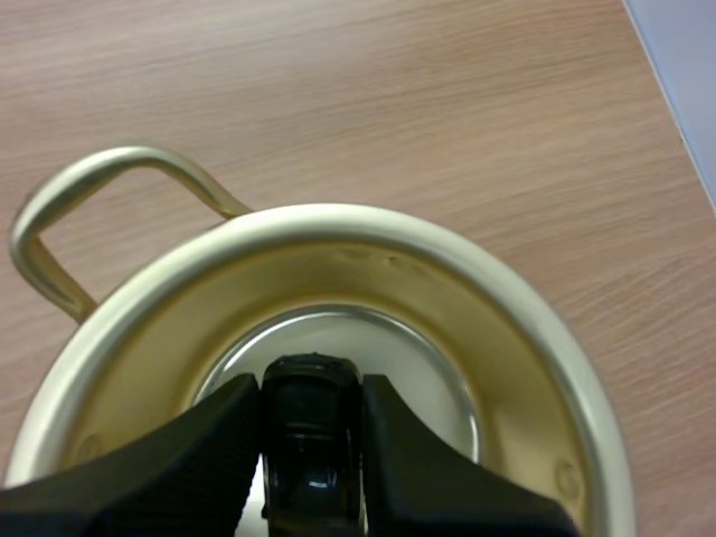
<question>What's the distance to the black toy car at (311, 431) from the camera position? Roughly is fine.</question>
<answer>approx. 11 cm</answer>
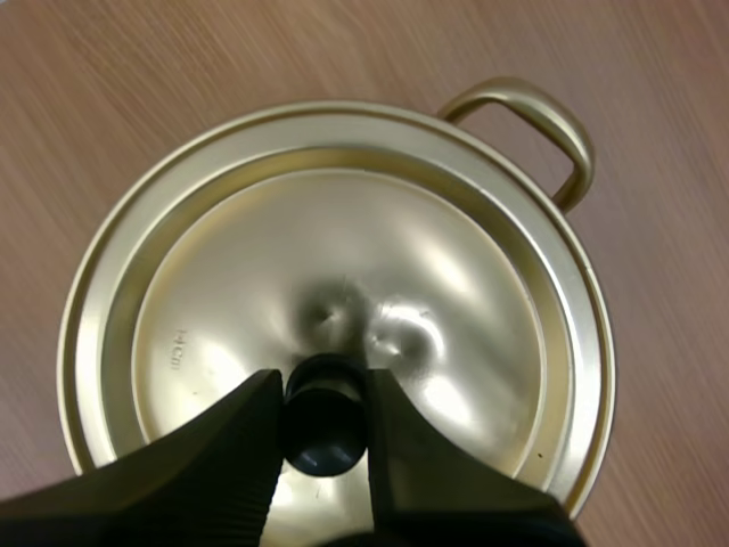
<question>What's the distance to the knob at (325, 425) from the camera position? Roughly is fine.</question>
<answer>approx. 12 cm</answer>
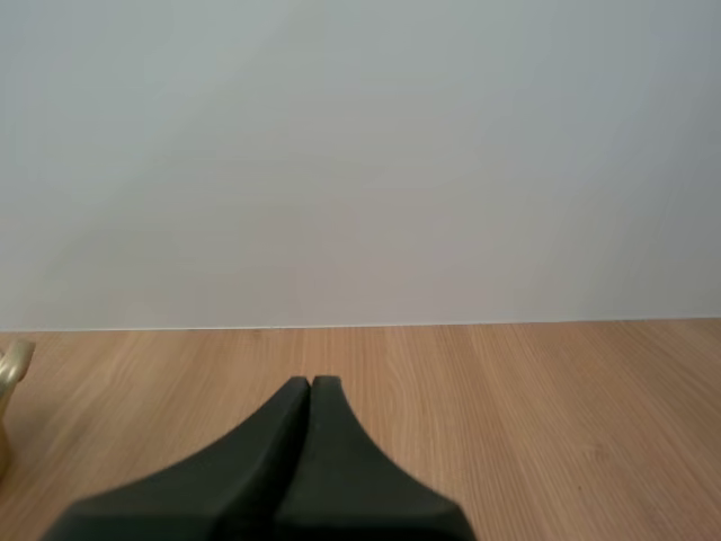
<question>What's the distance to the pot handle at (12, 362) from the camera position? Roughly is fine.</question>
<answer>approx. 25 cm</answer>
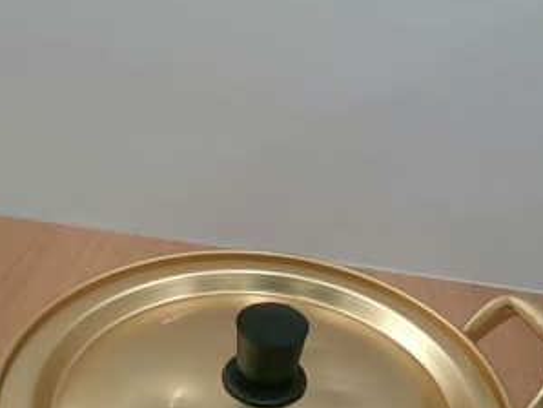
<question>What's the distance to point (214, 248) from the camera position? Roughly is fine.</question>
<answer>approx. 44 cm</answer>
